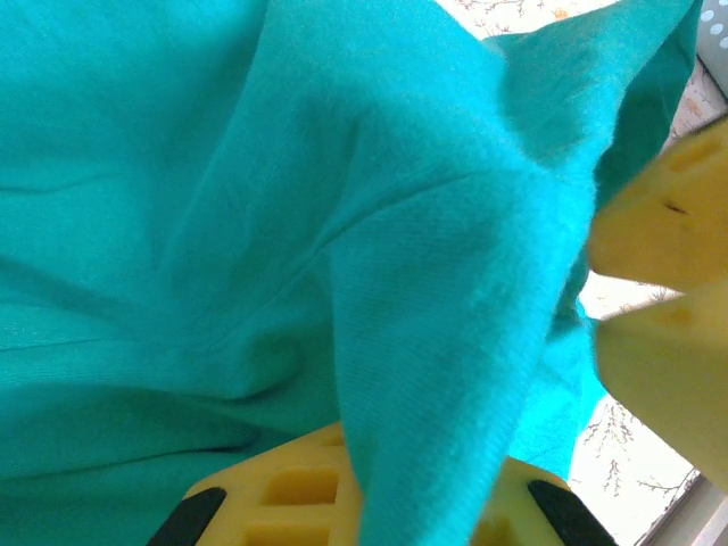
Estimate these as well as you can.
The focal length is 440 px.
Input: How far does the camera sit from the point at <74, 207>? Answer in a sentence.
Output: Looking through the camera, the point at <74, 207> is about 15.1 centimetres away.
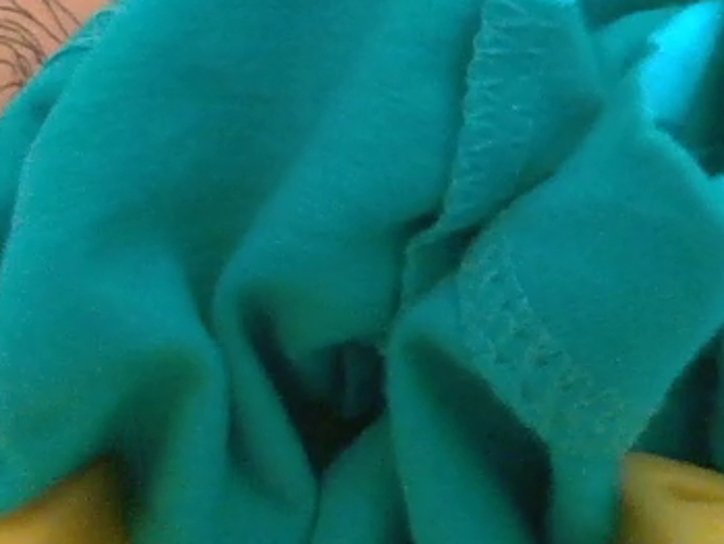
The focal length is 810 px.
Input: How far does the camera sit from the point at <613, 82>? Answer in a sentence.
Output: Looking through the camera, the point at <613, 82> is about 7.7 centimetres away.
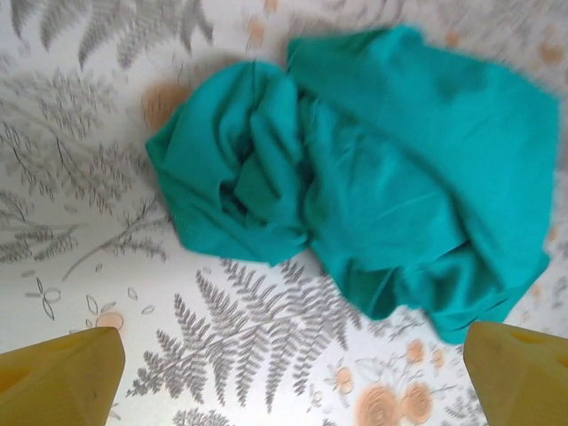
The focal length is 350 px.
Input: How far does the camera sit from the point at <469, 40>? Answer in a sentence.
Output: Looking through the camera, the point at <469, 40> is about 41.3 centimetres away.
